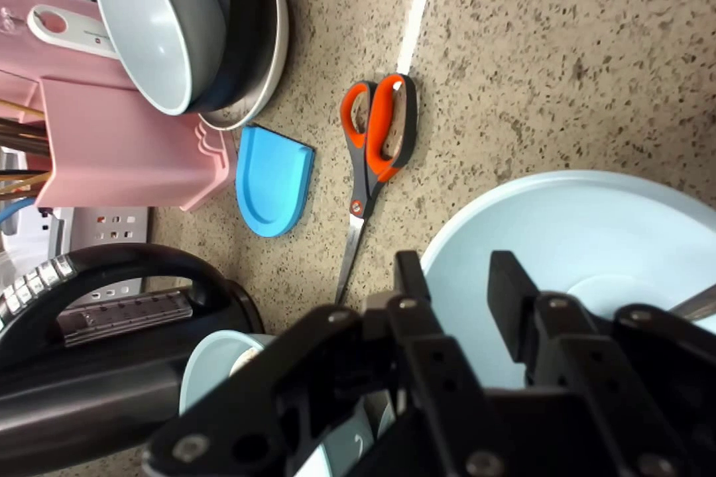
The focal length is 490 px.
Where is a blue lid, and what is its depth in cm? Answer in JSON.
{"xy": [274, 159], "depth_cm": 48.1}
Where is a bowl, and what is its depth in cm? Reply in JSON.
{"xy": [188, 24], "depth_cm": 39.1}
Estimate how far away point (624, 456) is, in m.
0.07
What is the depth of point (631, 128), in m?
0.27
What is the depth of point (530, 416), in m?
0.09
